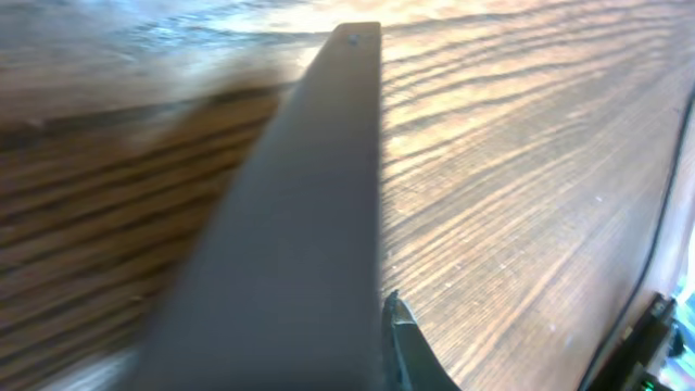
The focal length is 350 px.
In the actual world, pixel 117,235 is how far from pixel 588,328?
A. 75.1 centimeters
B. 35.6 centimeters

B. 35.6 centimeters

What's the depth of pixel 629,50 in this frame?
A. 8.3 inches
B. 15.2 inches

A. 8.3 inches

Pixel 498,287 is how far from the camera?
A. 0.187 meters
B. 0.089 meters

A. 0.187 meters

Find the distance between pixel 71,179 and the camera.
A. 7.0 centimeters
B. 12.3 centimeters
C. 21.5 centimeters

A. 7.0 centimeters

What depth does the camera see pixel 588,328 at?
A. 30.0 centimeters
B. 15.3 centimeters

A. 30.0 centimeters

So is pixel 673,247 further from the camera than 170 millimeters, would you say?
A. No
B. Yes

B. Yes

